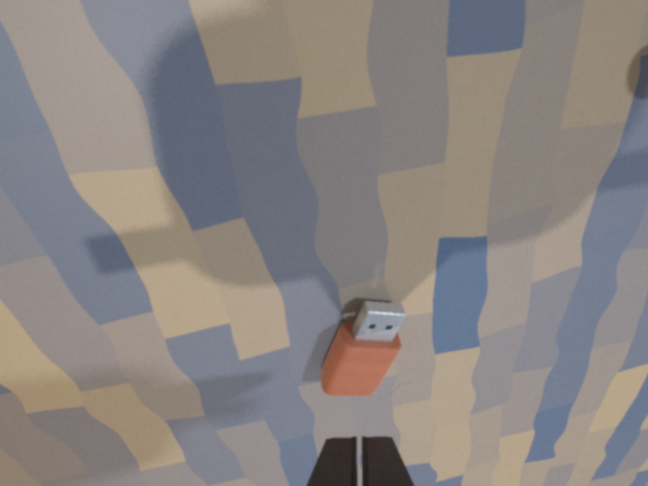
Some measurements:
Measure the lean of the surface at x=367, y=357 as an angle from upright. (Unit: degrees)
90°
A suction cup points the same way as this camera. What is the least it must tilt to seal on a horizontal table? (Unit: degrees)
41°
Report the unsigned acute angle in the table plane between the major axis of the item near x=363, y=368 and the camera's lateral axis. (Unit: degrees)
74°
